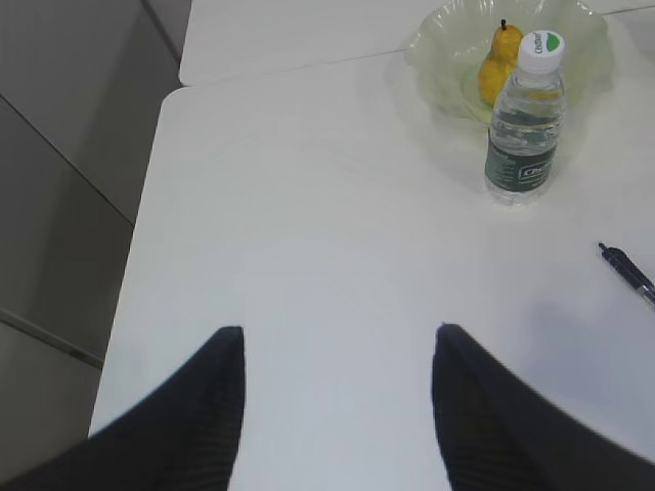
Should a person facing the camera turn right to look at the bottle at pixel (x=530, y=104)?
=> No
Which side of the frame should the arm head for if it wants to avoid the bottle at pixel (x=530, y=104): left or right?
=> Left
